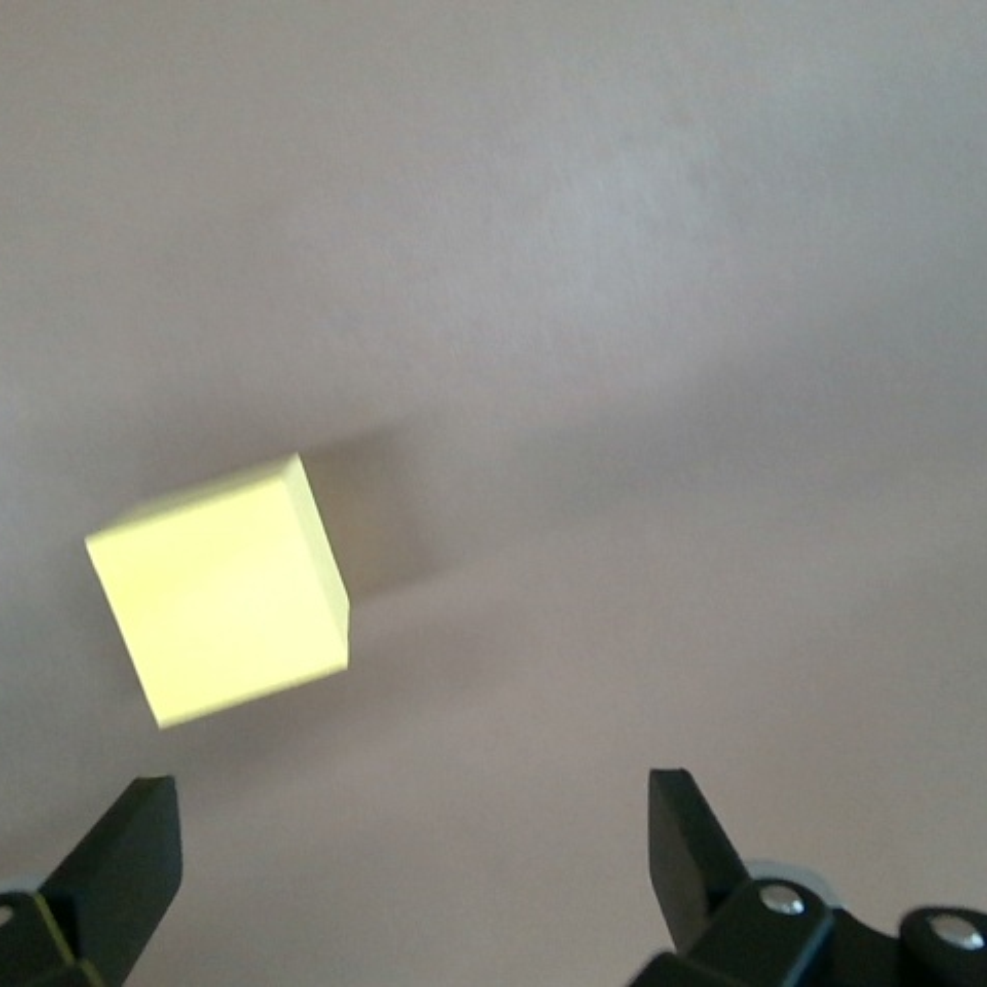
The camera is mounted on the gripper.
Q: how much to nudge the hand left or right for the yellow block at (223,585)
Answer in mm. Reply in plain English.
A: The TCP must translate sideways to align with the yellow block at (223,585), by 61 mm to the left.
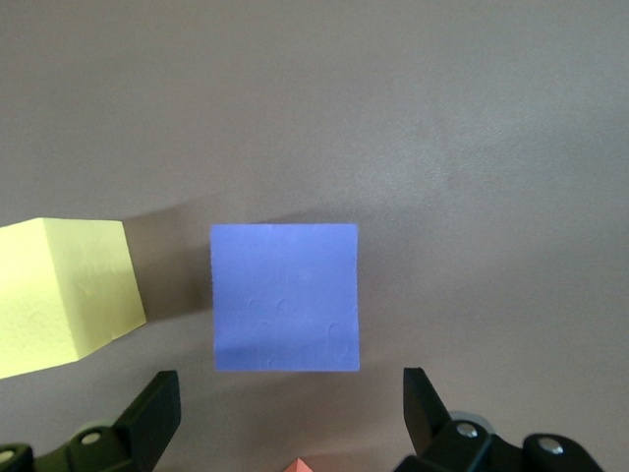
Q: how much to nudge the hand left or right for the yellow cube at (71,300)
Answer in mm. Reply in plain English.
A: The TCP must translate sideways to align with the yellow cube at (71,300), by 94 mm to the left.
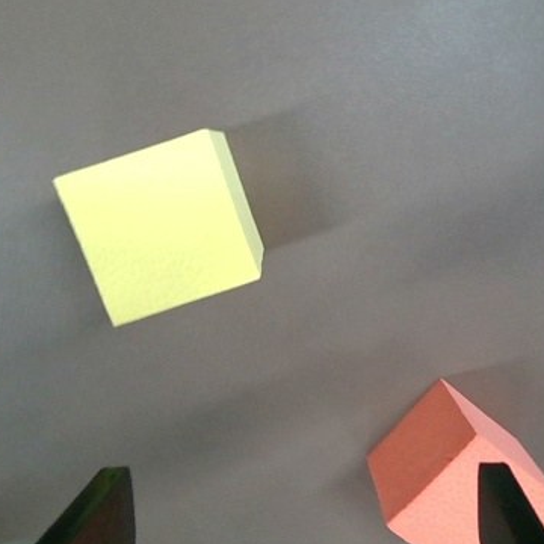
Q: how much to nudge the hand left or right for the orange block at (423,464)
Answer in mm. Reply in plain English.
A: The TCP must translate sideways to align with the orange block at (423,464), by 48 mm to the right.
